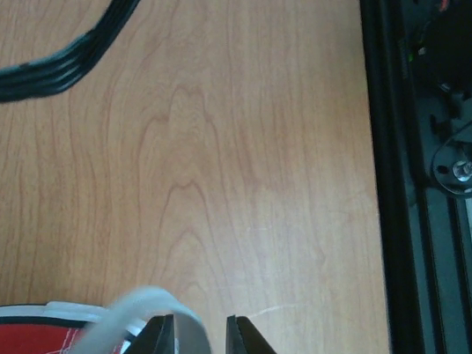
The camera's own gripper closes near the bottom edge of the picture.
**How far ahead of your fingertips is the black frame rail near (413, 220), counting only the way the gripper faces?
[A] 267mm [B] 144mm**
[B] 144mm

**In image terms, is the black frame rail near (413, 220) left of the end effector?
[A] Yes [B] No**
[B] No

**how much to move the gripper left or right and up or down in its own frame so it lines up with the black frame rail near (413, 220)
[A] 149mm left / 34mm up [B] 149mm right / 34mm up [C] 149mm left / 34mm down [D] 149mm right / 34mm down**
[D] 149mm right / 34mm down

